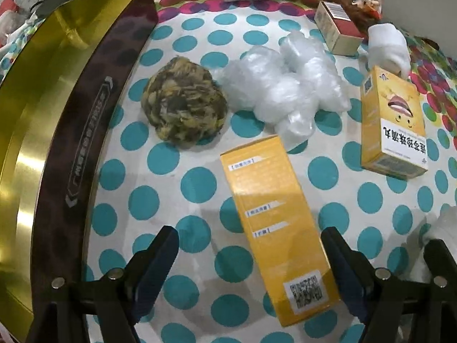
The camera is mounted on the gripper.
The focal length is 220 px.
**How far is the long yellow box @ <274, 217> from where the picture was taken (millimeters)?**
It's 91 mm away.

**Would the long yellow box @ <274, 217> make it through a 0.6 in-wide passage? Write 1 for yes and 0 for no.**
0

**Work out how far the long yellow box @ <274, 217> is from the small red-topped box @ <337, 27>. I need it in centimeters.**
Approximately 18.3 cm.

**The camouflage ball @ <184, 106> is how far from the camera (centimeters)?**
Roughly 11.3 cm.

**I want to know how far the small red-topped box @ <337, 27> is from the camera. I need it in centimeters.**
Roughly 16.4 cm.

